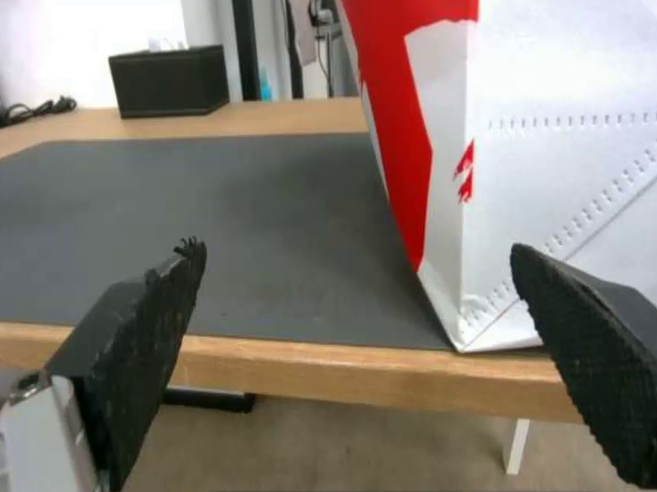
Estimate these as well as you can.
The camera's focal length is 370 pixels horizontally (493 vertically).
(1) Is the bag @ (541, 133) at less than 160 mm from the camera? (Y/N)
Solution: N
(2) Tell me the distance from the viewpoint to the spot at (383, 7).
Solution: 228 mm
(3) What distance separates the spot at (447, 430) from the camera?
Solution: 1117 mm
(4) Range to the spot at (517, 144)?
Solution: 214 mm
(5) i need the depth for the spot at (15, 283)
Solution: 328 mm
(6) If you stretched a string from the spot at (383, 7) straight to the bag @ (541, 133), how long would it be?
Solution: 109 mm
